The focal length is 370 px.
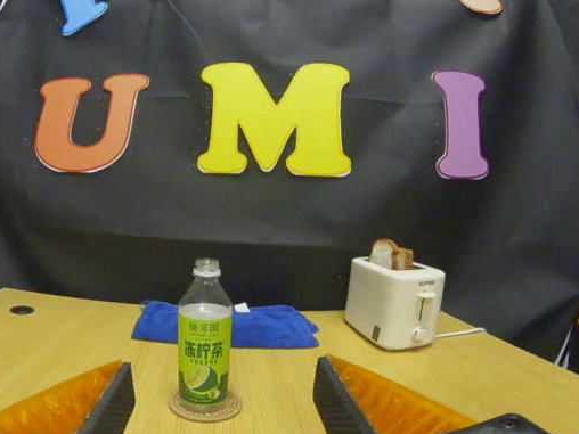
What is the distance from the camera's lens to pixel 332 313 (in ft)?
2.456

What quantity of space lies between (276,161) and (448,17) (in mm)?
661

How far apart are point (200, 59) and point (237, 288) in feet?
1.929

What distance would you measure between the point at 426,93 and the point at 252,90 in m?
0.407

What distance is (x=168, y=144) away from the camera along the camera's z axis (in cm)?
71.5

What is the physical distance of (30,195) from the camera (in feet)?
2.144

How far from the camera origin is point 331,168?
2.484 ft

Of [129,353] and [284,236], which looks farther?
[284,236]

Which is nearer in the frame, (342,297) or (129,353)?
(129,353)

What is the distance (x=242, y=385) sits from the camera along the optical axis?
1.381ft

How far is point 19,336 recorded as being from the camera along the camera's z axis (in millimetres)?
423

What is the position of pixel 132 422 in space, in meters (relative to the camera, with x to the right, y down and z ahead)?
(-0.154, 0.252, 0.298)

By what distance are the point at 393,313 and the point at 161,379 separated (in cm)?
36.7

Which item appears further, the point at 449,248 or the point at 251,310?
the point at 449,248

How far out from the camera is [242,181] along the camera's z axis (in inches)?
28.98

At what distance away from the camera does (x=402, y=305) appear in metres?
0.542

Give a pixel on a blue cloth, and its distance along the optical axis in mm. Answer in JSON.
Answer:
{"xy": [244, 325], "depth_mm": 604}

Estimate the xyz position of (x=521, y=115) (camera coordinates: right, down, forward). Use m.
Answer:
(0.608, -0.282, 0.748)
